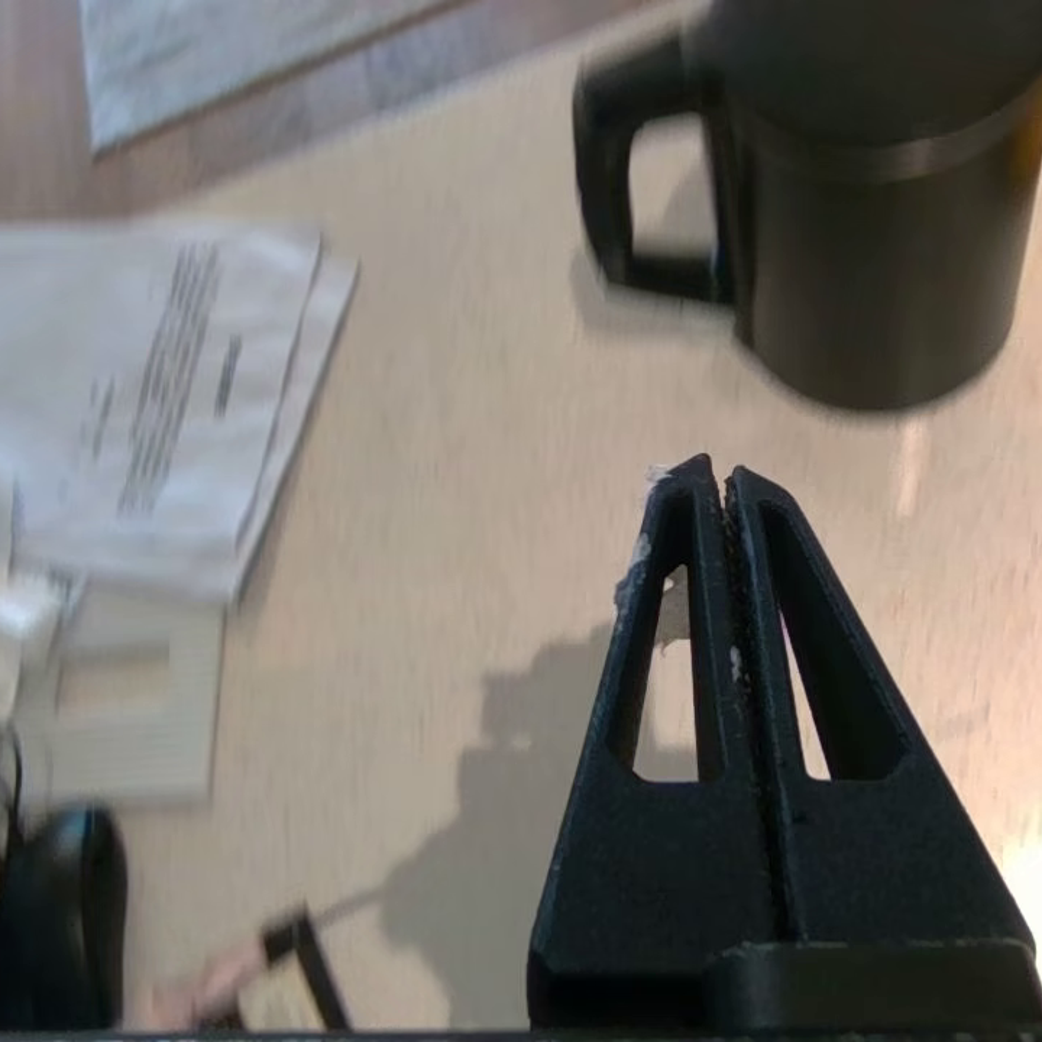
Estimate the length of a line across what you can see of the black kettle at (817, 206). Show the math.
Physical size ≈ 17.2 cm
Opposite edges: (579, 206), (1032, 206)
Size in pixels = 1032 - 579 = 453 px
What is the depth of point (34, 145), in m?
1.923
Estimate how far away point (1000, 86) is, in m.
0.283
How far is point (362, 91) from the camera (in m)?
1.739
